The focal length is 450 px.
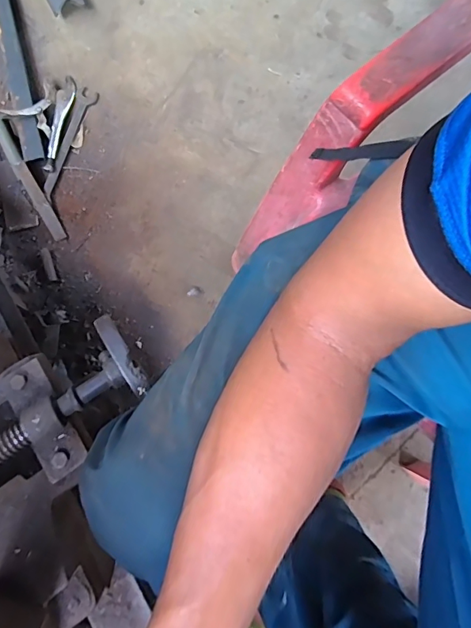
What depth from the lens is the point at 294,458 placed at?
0.277m

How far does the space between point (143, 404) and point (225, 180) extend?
0.634 metres

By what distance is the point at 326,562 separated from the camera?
649mm

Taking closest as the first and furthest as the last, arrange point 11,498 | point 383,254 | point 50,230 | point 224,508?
point 383,254, point 224,508, point 11,498, point 50,230

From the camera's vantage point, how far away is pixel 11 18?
82.2 cm

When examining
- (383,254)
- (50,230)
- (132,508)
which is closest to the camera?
(383,254)

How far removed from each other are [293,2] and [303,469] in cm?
104.7

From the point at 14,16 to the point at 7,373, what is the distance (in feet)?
2.819

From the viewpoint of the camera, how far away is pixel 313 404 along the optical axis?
11.14 inches

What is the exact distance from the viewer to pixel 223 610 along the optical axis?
260mm

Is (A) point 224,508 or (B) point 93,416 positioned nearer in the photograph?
(A) point 224,508

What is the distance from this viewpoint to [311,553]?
0.668 metres

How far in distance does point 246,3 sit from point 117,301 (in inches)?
29.06

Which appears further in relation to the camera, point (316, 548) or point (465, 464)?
point (316, 548)

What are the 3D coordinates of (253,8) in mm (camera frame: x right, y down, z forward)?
(43, -699, 932)

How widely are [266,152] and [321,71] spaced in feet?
0.787

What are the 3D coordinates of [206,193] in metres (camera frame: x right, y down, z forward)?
(-0.060, -0.246, 0.873)

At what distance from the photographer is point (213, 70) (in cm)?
90.0

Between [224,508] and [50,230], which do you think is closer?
[224,508]

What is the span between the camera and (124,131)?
864mm

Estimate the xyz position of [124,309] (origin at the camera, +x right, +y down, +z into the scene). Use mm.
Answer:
(-207, -16, 817)

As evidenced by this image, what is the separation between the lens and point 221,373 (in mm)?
338

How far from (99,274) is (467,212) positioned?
2.342 ft
